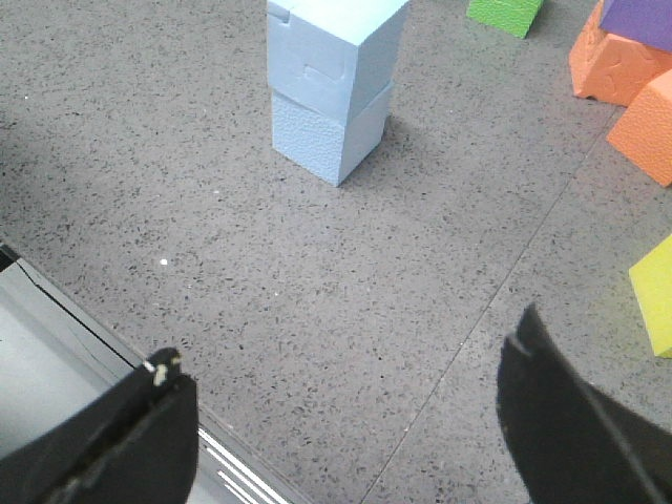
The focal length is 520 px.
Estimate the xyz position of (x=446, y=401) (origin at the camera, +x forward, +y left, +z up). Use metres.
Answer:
(0.294, -0.065, -0.092)

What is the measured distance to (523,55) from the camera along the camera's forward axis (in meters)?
0.477

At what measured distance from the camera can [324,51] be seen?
28.9cm

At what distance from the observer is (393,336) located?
31.3 cm

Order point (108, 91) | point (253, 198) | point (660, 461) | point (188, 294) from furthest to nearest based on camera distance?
point (108, 91) → point (253, 198) → point (188, 294) → point (660, 461)

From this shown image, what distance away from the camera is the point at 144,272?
0.320 m

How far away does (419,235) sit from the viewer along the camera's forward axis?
1.166 feet

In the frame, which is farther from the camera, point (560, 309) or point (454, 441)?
point (560, 309)

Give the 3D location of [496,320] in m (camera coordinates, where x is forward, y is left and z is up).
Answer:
(0.325, -0.102, -0.051)

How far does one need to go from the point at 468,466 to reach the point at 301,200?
19.6cm

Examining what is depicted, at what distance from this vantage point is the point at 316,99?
32.0 centimetres

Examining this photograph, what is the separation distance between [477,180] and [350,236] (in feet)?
0.369

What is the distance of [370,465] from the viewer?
272 mm

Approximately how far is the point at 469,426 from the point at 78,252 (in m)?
0.255

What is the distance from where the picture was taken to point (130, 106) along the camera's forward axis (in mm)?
395

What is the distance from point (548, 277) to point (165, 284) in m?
0.248

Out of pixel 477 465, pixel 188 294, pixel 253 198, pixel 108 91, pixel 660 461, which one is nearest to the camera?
pixel 660 461

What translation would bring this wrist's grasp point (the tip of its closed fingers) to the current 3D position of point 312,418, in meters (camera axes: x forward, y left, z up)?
(0.165, 0.014, -0.065)

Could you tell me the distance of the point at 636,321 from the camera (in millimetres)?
335

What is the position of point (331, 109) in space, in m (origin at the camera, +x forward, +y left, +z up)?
(0.319, 0.001, 0.080)

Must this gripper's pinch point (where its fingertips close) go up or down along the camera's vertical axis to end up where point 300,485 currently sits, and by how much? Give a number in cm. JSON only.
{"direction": "down", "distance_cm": 9.2}

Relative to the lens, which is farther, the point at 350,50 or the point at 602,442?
the point at 350,50

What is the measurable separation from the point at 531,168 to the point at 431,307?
0.502 feet

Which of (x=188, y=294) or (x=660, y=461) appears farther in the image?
(x=188, y=294)

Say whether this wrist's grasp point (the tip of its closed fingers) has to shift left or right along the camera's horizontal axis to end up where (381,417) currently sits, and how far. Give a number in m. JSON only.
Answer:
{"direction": "right", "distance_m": 0.024}

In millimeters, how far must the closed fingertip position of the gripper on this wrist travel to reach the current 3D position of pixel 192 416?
35

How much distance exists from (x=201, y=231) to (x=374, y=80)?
0.147 metres
